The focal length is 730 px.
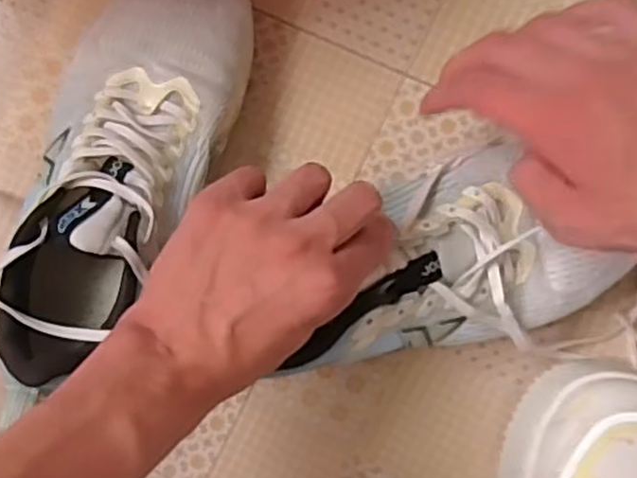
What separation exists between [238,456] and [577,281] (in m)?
0.221

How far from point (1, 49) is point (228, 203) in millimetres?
239

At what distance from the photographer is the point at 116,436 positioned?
27.9cm

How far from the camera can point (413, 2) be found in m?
0.482

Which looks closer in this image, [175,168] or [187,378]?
[187,378]

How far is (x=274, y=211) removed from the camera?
33.1 cm

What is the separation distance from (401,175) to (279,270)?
0.181 metres

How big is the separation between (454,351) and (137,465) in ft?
0.831

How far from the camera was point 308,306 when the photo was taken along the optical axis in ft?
1.058

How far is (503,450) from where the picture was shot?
481 millimetres

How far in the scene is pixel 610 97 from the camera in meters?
0.342

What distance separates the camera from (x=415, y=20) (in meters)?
0.483

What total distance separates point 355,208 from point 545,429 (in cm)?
19.2

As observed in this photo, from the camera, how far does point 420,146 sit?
0.482m

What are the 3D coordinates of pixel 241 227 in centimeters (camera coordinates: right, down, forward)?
(-3.5, -0.5, 32.6)

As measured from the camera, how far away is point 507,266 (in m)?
0.429

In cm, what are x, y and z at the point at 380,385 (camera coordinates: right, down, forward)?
(3.4, 9.1, 47.8)

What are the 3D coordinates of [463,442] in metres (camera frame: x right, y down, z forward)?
(0.083, 0.125, 0.486)

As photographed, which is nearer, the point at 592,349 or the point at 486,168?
the point at 486,168

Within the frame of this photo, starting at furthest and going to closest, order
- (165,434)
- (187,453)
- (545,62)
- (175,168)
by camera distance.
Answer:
(187,453)
(175,168)
(545,62)
(165,434)

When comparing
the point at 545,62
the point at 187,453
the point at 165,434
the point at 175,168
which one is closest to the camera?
the point at 165,434

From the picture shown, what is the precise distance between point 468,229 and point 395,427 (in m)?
0.143

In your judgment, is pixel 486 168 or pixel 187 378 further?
pixel 486 168
